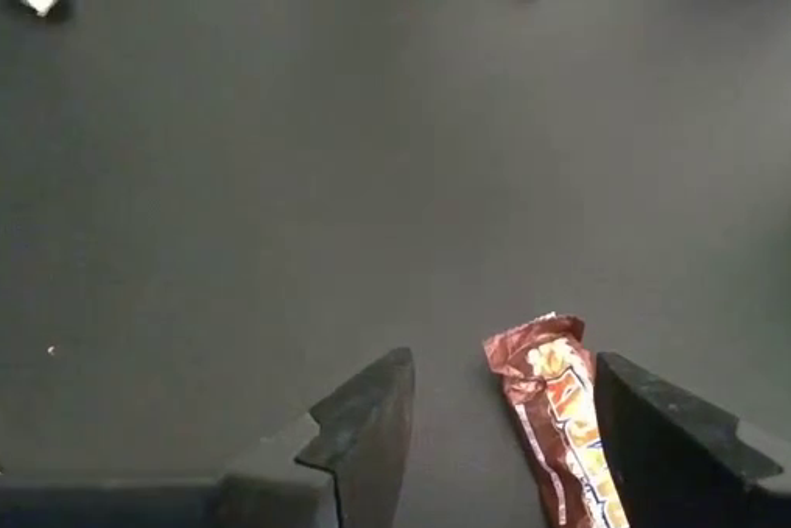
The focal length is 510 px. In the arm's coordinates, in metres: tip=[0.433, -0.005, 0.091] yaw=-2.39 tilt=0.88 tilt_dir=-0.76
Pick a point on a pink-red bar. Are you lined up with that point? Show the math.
Pink-red bar: at (573, 436)
Spot straight below the gripper: (511, 456)
Offset right in the image ≈ 0.022 m
Offset up in the image ≈ 0.003 m
Image right, in the arm's axes = (cos(yaw), sin(yaw)) = (cos(-2.39), sin(-2.39)) = (-0.731, -0.683)
Image up, in the arm's axes = (-sin(yaw), cos(yaw)) = (0.683, -0.731)
Move = offset right × image right + offset up × image up = 0.022 × (-0.731, -0.683) + 0.003 × (0.683, -0.731) = (-0.014, -0.017) m
Target = tip + move = (0.433, -0.005) + (-0.014, -0.017) = (0.419, -0.022) m
Length of the move = √((-0.014)² + (-0.017)²) = 0.022 m
Lined up (within 0.02 m)? 0.022 ≥ 0.02, so no
